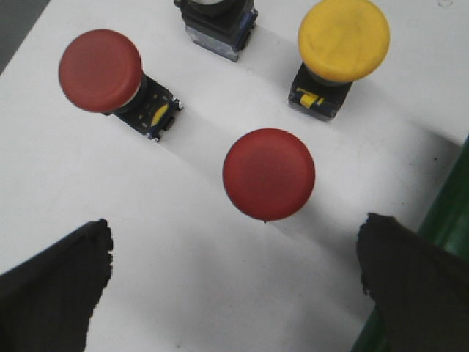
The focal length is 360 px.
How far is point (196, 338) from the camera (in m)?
0.21
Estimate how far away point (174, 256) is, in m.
0.22
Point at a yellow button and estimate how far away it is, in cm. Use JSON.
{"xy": [342, 33], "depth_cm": 15.2}
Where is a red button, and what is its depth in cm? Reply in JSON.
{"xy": [269, 174], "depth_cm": 14.7}
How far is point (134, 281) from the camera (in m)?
0.22
